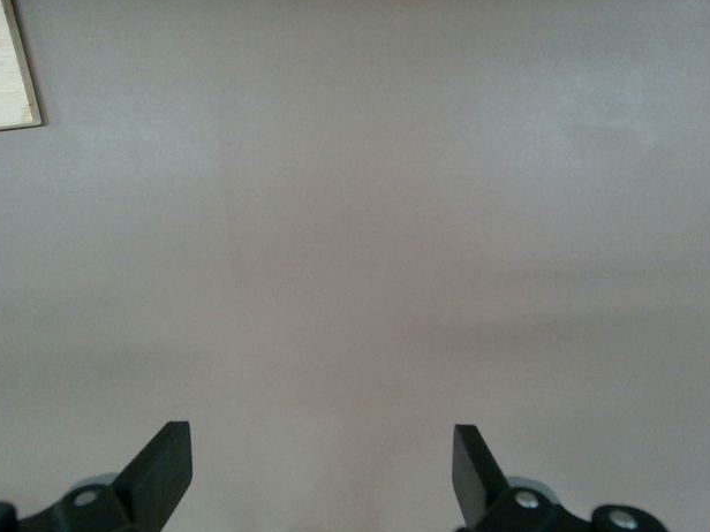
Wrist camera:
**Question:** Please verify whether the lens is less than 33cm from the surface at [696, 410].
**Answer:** no

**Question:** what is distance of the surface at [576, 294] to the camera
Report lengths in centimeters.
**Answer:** approximately 62.3cm

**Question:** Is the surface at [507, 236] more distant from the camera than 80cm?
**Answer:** no

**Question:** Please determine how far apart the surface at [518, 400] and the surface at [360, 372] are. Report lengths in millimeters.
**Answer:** approximately 238mm

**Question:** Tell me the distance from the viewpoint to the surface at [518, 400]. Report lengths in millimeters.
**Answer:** approximately 653mm

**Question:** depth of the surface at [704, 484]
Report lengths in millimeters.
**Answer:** approximately 690mm

